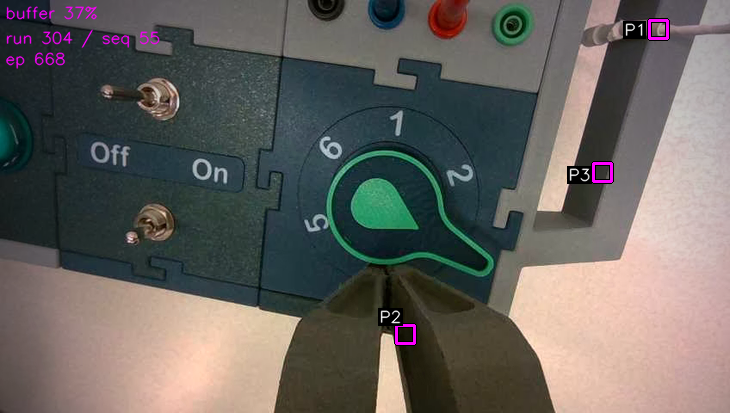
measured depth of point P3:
15 cm
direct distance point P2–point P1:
14 cm
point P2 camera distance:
11 cm
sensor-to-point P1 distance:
13 cm
